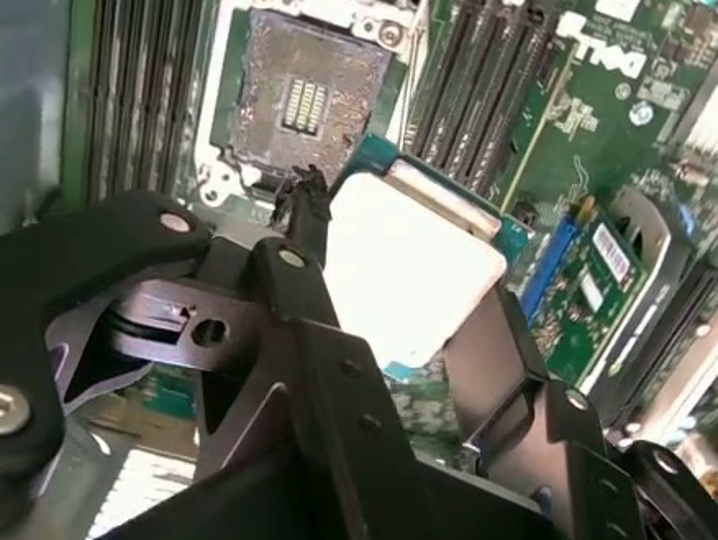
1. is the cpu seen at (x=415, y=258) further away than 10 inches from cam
no
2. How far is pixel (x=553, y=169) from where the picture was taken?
10.2 inches
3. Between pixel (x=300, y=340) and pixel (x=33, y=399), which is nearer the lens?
pixel (x=33, y=399)
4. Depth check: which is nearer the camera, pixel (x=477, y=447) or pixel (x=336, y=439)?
pixel (x=336, y=439)
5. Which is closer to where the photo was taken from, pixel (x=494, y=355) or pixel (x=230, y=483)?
pixel (x=230, y=483)
